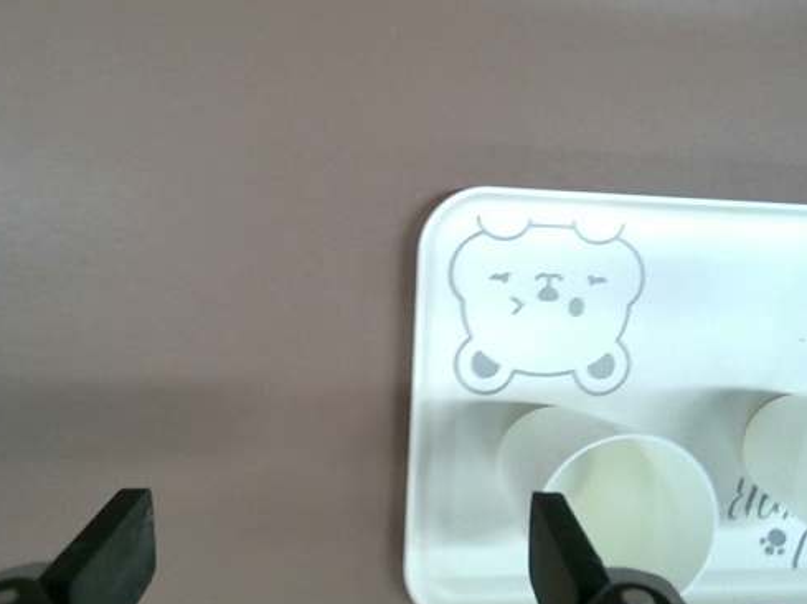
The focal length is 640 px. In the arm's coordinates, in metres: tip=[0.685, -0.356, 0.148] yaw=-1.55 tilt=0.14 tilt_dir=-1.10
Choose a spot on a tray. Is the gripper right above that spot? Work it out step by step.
Tray: at (712, 309)
Going straight down, the gripper lands at: (323, 401)
Offset right in the image ≈ 0.206 m
Offset up in the image ≈ 0.041 m
Image right, in the arm's axes = (cos(yaw), sin(yaw)) = (cos(-1.55), sin(-1.55)) = (0.021, -1.000)
Image up, in the arm's axes = (-sin(yaw), cos(yaw)) = (1.000, 0.021)
Move = offset right × image right + offset up × image up = 0.206 × (0.021, -1.000) + 0.041 × (1.000, 0.021) = (0.045, -0.205) m
Goal = tip + move = (0.685, -0.356) + (0.045, -0.205) = (0.730, -0.561) m
Length of the move = √(0.045² + (-0.205)²) = 0.210 m
Lined up (within 0.02 m)? 0.210 ≥ 0.02, so no
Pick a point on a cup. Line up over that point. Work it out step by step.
Cup: at (637, 492)
Going straight down, the gripper lands at: (323, 401)
Offset right in the image ≈ 0.157 m
Offset up in the image ≈ -0.049 m
Image right, in the arm's axes = (cos(yaw), sin(yaw)) = (cos(-1.55), sin(-1.55)) = (0.021, -1.000)
Image up, in the arm's axes = (-sin(yaw), cos(yaw)) = (1.000, 0.021)
Move = offset right × image right + offset up × image up = 0.157 × (0.021, -1.000) + (-0.049) × (1.000, 0.021) = (-0.046, -0.158) m
Goal = tip + move = (0.685, -0.356) + (-0.046, -0.158) = (0.639, -0.514) m
Length of the move = √((-0.046)² + (-0.158)²) = 0.165 m
Lined up before the move (within 0.02 m)? 0.165 ≥ 0.02, so no
